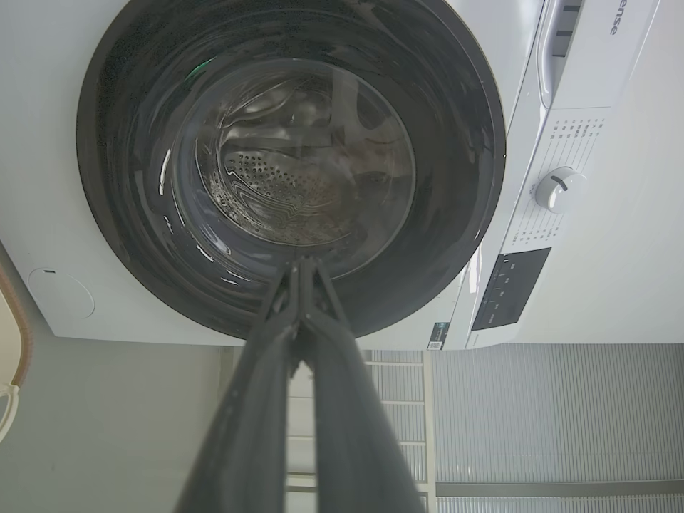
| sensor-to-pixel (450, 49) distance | 0.341 m |
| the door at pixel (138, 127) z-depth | 0.369 m |
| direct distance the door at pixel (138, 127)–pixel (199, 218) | 0.152 m |
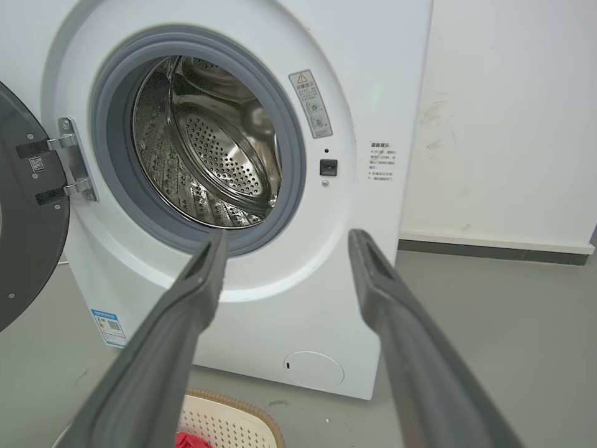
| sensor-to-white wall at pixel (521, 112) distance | 0.838 m |
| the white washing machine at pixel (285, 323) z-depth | 0.538 m |
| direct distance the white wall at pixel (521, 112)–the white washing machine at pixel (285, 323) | 0.837 m |
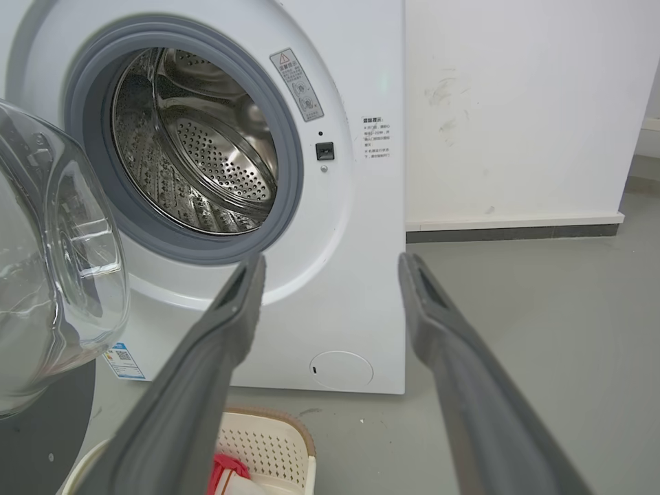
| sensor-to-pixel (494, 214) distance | 1.051 m |
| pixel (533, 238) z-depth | 1.073 m |
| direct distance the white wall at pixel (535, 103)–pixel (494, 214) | 0.324 m |
